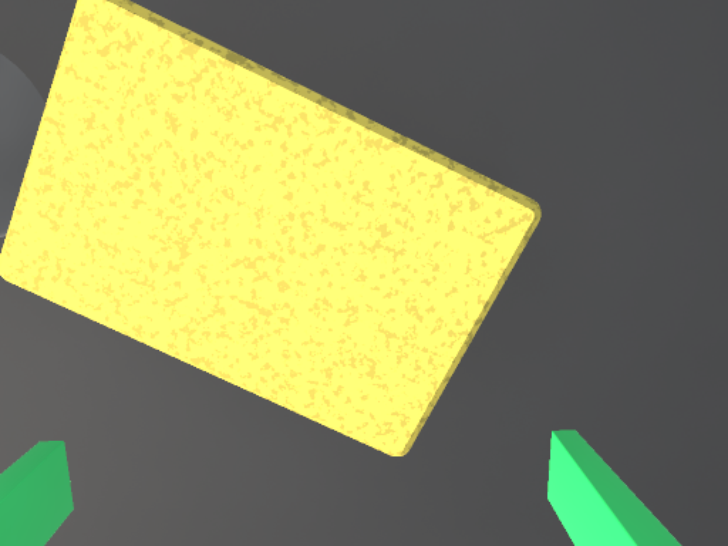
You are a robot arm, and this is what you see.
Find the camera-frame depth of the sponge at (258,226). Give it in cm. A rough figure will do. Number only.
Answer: 12
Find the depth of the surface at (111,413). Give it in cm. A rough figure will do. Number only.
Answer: 17
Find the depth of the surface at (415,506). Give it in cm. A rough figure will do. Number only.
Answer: 18
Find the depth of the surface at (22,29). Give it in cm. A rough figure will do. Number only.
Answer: 15
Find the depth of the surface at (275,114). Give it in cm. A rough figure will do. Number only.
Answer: 11
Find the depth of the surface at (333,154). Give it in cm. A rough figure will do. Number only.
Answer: 11
